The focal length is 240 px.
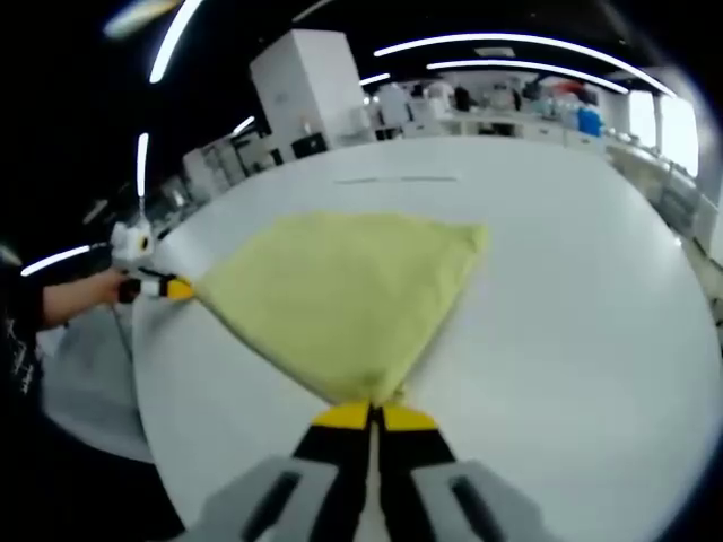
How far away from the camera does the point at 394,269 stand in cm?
21.0

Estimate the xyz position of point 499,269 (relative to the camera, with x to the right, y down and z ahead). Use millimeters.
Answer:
(111, -18, 180)

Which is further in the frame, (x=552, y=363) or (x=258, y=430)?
(x=258, y=430)

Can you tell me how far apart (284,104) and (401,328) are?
10.850ft

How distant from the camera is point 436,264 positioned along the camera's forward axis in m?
0.200

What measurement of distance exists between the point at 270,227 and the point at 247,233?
0.236 ft

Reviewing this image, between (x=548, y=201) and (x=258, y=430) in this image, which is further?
(x=548, y=201)

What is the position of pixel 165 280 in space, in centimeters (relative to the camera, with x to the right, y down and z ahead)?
(-31.9, -1.5, 26.9)

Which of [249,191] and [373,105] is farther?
[373,105]

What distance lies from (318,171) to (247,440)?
0.769 metres

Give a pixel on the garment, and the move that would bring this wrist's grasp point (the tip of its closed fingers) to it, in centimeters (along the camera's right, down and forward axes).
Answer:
[339, 288], offset (-3.8, -5.7, 8.3)

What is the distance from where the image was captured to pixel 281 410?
5.28 inches

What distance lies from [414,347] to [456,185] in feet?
1.013

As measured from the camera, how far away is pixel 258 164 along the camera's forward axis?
4567mm

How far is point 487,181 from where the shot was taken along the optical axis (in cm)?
33.7

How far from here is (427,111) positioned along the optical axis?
174.3cm

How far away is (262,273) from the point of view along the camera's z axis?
0.271 meters

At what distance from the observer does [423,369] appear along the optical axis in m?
0.133
